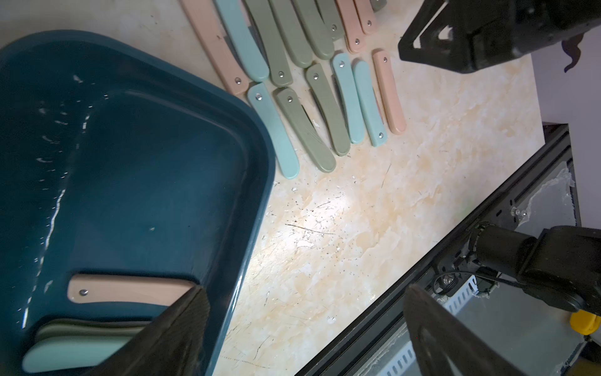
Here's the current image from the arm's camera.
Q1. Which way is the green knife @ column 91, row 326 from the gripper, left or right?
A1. left

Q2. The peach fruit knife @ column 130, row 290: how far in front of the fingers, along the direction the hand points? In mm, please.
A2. 63 mm

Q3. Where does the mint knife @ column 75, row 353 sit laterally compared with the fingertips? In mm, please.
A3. left by 172 mm

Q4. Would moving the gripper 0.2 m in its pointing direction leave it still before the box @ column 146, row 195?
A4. nope

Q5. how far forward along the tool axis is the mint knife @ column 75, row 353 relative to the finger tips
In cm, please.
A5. 2.5 cm

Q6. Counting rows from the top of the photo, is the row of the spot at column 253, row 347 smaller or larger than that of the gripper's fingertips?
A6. larger

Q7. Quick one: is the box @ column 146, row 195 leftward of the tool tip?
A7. yep

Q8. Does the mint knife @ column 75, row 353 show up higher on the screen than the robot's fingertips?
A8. nope

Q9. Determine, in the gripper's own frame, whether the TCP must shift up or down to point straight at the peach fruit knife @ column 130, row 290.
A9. down

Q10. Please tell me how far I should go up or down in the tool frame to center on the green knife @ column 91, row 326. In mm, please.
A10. down by 92 mm

